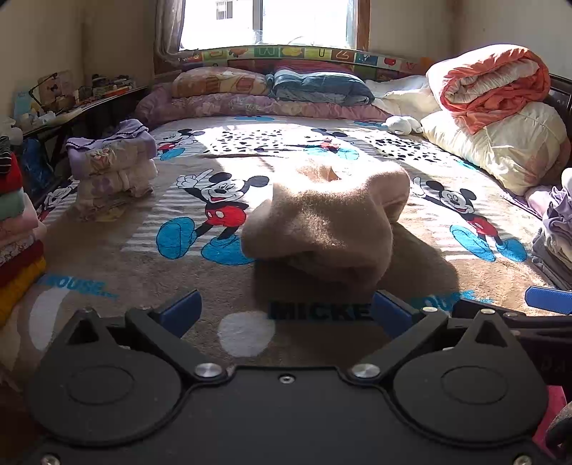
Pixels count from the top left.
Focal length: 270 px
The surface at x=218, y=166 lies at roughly 722 mm from the camera.
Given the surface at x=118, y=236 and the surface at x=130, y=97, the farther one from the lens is the surface at x=130, y=97.
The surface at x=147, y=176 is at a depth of 569 mm.
